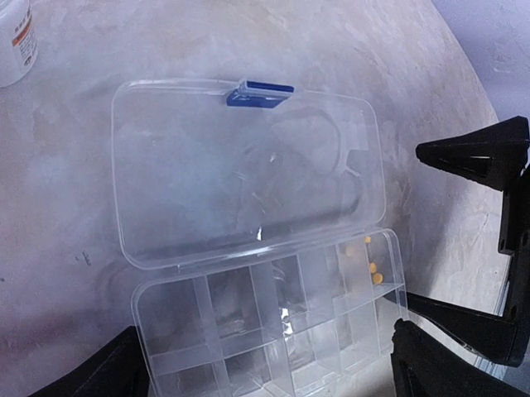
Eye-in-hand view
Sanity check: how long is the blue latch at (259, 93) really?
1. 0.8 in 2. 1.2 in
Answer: 2
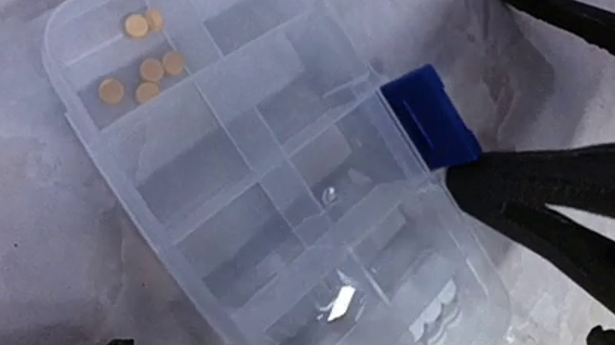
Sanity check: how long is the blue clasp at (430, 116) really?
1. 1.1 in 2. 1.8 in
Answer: 1
